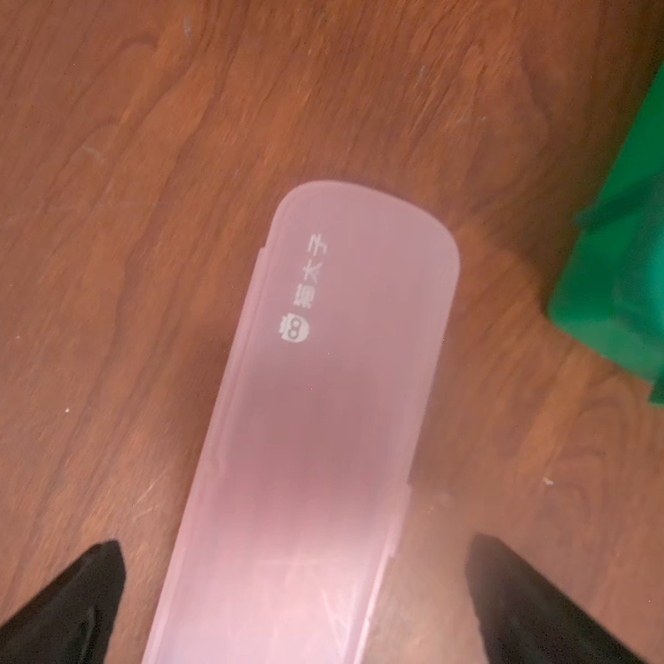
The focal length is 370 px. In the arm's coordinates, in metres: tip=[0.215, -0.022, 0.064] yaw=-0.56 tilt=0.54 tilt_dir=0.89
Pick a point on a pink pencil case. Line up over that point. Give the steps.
Pink pencil case: pixel (301, 492)
Spot straight below the gripper: (291, 499)
Offset right in the picture ≈ 0.003 m
Offset up in the picture ≈ 0.002 m
Picture right, in the arm's axes = (cos(yaw), sin(yaw)) = (cos(-0.56), sin(-0.56)) = (0.847, -0.531)
Picture up, in the arm's axes = (-sin(yaw), cos(yaw)) = (0.531, 0.847)
Move = offset right × picture right + offset up × picture up = 0.003 × (0.847, -0.531) + 0.002 × (0.531, 0.847) = (0.004, 0.000) m
Target = tip + move = (0.215, -0.022) + (0.004, 0.000) = (0.219, -0.022) m
Length of the move = √(0.004² + 0.000²) = 0.004 m
Lined up already (within 0.02 m)? 0.004 < 0.02, so yes
